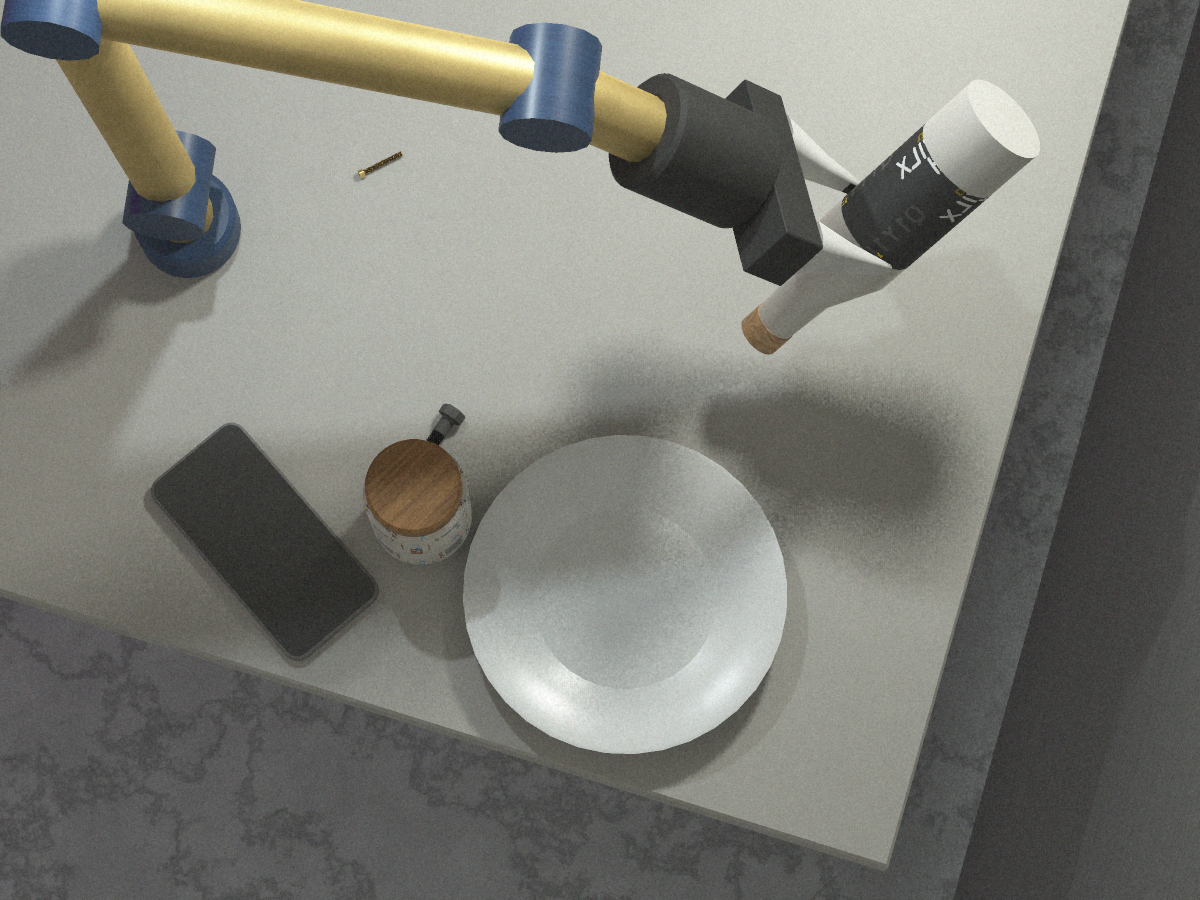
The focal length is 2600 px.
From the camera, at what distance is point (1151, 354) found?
2274mm

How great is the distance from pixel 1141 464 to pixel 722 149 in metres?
0.732

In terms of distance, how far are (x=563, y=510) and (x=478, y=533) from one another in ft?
0.201

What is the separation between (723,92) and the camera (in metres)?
1.820

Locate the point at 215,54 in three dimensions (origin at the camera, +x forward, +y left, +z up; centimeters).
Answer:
(142.6, 21.1, 21.7)

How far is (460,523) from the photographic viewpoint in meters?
1.684

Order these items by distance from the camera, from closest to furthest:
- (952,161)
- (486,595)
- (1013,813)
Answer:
(952,161) < (486,595) < (1013,813)

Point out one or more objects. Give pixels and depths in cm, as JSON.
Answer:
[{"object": "bottle", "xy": [908, 204], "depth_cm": 159.5}, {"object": "bolt", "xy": [445, 423], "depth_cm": 174.9}]

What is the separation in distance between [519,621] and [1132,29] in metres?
1.315

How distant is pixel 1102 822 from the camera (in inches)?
70.30

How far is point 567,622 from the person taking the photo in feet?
5.661

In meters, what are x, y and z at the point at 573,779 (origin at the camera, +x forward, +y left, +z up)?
(2.551, 0.026, -0.323)

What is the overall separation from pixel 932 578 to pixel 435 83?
0.512 m

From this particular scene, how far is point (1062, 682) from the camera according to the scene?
2208mm

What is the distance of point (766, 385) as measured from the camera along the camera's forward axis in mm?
1769

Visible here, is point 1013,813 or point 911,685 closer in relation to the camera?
point 911,685

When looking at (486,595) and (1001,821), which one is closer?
(486,595)

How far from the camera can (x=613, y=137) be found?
1.507 metres
